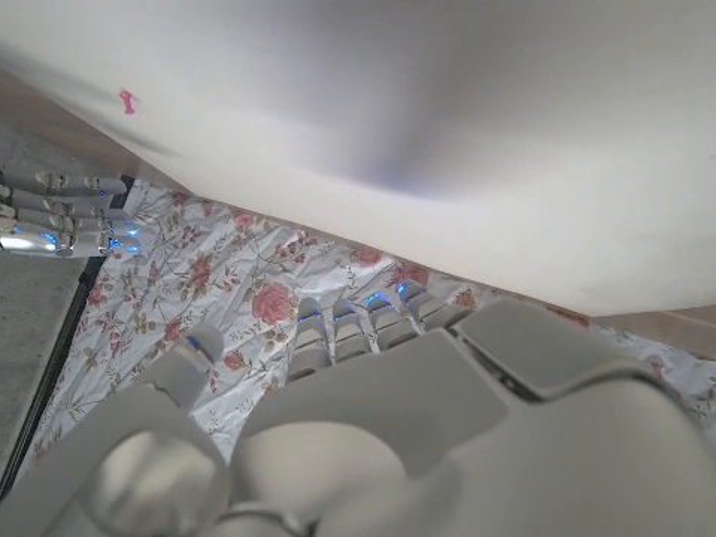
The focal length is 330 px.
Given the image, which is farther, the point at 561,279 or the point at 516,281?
the point at 516,281

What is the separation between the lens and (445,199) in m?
0.235

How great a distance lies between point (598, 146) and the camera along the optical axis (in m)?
0.136

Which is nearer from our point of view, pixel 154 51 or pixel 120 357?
pixel 154 51

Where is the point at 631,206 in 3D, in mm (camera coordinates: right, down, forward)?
(129, -27, 166)

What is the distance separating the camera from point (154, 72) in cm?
20.6

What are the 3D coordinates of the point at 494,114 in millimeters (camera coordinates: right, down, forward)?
(54, -57, 139)

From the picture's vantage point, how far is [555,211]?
0.196m

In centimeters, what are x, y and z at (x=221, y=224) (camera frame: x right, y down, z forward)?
(-30.5, -8.9, 72.9)

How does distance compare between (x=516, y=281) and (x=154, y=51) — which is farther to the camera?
(x=516, y=281)

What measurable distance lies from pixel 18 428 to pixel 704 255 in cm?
124.0

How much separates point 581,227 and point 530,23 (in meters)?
0.140

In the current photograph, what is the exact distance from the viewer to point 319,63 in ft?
0.476

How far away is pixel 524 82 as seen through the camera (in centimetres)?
11.9

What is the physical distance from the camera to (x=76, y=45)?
20.7 centimetres

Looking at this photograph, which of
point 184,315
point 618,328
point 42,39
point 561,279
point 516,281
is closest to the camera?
point 42,39

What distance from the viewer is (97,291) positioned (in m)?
0.811

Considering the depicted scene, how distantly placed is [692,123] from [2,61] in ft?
1.580

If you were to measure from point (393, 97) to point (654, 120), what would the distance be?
3.62 inches

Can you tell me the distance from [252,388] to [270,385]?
0.040 m

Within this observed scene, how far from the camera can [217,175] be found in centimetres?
40.5

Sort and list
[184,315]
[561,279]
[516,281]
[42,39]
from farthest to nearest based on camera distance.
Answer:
[184,315] → [516,281] → [561,279] → [42,39]

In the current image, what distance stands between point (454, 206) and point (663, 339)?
414 millimetres
